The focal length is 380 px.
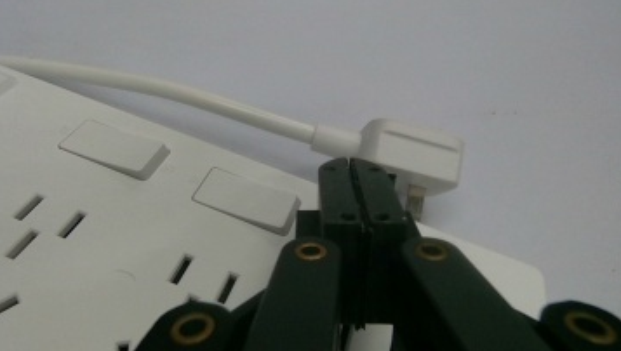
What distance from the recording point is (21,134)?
0.112m

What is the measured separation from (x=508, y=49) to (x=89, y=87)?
25.3 centimetres

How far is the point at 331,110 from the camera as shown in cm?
18.3

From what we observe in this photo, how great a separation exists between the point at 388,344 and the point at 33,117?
122 mm

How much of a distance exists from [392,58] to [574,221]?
0.126 metres

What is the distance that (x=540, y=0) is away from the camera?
1.048 feet

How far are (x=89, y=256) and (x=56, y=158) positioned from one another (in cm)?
3.5

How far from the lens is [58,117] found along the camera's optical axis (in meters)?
0.119

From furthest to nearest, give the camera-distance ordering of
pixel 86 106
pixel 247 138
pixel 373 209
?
pixel 247 138 → pixel 86 106 → pixel 373 209

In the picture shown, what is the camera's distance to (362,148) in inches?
5.15

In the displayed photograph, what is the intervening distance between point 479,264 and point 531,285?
0.016 metres

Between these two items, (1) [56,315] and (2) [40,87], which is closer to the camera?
(1) [56,315]

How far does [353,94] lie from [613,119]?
161mm

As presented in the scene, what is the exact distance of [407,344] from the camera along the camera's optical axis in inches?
2.78

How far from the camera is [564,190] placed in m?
0.177

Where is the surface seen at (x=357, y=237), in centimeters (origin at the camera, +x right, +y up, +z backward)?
(0.9, -1.2, -7.7)

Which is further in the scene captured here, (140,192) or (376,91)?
(376,91)

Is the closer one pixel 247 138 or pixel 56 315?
pixel 56 315

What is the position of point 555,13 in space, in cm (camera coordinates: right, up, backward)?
(20.4, 13.5, -30.9)

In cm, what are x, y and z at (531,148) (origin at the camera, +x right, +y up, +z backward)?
(11.3, 1.4, -19.2)

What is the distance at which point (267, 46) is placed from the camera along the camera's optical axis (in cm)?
20.7

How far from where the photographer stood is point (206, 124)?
163 millimetres

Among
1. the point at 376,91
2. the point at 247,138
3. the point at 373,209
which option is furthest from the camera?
the point at 376,91
